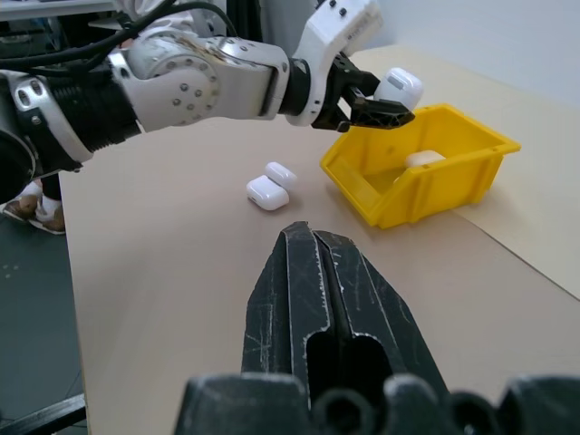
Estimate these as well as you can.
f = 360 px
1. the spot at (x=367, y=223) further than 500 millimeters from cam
no
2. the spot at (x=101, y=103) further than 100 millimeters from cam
yes
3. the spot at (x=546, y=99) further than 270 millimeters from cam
yes
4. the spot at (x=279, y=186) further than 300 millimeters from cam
yes
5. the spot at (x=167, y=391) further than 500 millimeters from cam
no
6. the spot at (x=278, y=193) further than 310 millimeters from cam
yes
